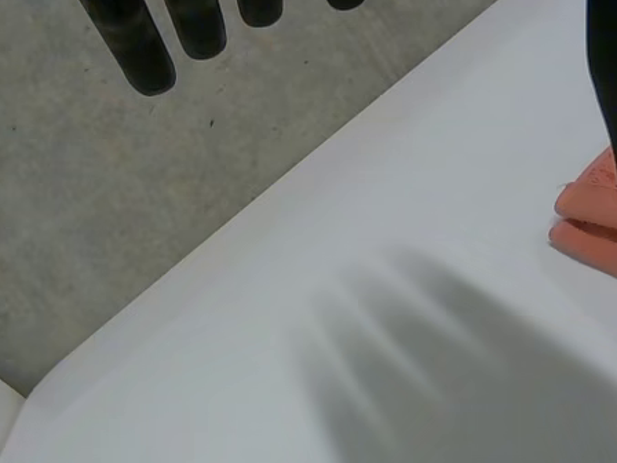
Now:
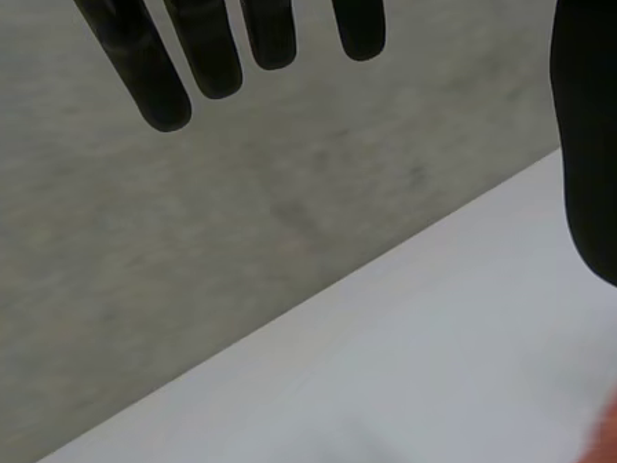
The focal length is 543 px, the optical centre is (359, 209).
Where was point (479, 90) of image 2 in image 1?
out of view
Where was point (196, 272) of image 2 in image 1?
[284, 67]
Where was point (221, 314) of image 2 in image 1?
[315, 108]
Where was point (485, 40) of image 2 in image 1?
out of view
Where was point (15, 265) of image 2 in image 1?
[115, 81]
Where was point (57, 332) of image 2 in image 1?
[168, 142]
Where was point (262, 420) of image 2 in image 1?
[391, 161]
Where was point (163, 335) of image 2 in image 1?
[265, 134]
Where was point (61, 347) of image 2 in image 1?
[175, 156]
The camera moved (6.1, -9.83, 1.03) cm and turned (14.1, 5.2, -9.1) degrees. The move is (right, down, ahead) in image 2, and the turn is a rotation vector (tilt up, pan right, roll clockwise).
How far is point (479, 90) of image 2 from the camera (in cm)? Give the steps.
Same point in image 1: out of view, so can't triangulate
Depth ~ 77.9 cm
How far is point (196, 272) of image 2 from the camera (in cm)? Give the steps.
Same point in image 1: (284, 67)
Lens distortion: small
Without the rotation = (284, 67) rotated by (-14.1, -5.2, 9.1) degrees = (249, 189)
Shift in y = 189 - 272 = -83 px
Pixels from centre = 189 - 209 = -20 px
Depth = (focal length * move down - pixels from centre * move ahead) / shift = (543 * (-9.83) - (-20) * 1.03) / (-83) = (-5337.69 - (-20.6)) / (-83) = -5317.09 / (-83) = 64.1 cm
